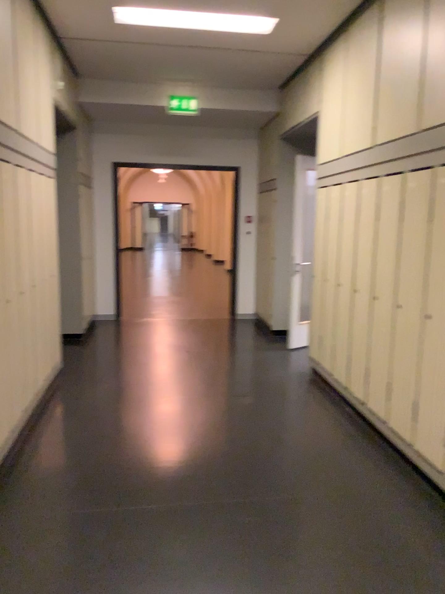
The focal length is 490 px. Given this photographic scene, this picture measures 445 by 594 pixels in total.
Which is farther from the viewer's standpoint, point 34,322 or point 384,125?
point 34,322

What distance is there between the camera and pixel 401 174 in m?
3.05

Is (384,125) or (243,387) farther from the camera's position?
(243,387)

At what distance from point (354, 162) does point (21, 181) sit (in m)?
2.30

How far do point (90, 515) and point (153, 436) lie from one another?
0.92m

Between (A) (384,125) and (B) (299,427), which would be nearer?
(A) (384,125)

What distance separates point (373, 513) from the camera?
248 centimetres

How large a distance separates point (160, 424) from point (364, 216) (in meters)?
2.08

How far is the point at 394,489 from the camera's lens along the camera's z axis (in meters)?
2.70

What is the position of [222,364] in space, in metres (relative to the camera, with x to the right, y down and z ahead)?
(0.01, 0.75, 4.98)

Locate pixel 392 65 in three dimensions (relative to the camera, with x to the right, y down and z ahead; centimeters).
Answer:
(107, -142, 309)

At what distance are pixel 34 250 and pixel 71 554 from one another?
1.92 meters

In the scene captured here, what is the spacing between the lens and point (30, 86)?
9.77 feet

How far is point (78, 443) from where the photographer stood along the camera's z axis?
317 centimetres

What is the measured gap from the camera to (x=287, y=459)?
3.02m

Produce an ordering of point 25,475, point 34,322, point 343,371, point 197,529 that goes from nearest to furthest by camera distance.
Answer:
point 197,529
point 25,475
point 34,322
point 343,371

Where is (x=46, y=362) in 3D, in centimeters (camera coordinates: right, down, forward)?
(-129, 53, 362)

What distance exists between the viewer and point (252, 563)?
6.89ft

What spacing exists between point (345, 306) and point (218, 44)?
2413 millimetres

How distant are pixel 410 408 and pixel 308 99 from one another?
301 centimetres

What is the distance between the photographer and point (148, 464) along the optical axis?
115 inches

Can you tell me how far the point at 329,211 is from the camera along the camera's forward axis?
3.94 metres

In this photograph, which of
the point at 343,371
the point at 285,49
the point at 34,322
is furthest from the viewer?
the point at 285,49
